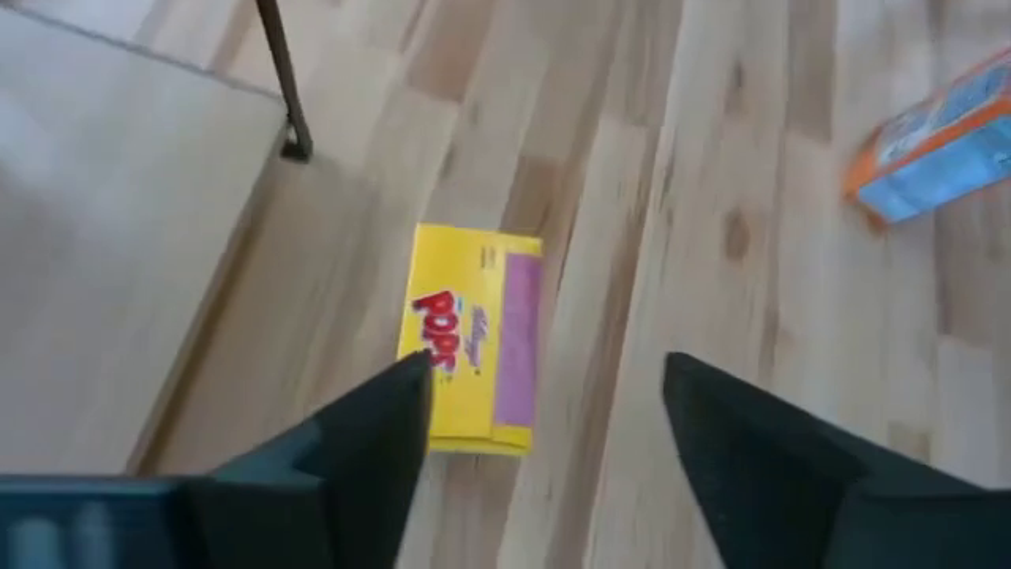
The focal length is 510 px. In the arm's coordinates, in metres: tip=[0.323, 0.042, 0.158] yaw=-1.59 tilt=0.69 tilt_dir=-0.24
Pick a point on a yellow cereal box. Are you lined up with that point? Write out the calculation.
Yellow cereal box: at (474, 335)
Where the gripper would land, going straight down: (516, 401)
Gap right in the image ≈ -0.012 m
Gap up in the image ≈ 0.020 m
Image right, in the arm's axes = (cos(yaw), sin(yaw)) = (cos(-1.59), sin(-1.59)) = (-0.019, -1.000)
Image up, in the arm's axes = (-sin(yaw), cos(yaw)) = (1.000, -0.019)
Move = gap right × image right + gap up × image up = -0.012 × (-0.019, -1.000) + 0.020 × (1.000, -0.019) = (0.020, 0.012) m
New position = tip + move = (0.323, 0.042) + (0.020, 0.012) = (0.343, 0.054) m
Distance to move = √(0.020² + 0.012²) = 0.023 m
Lined up (within 0.02 m)? 0.023 ≥ 0.02, so no
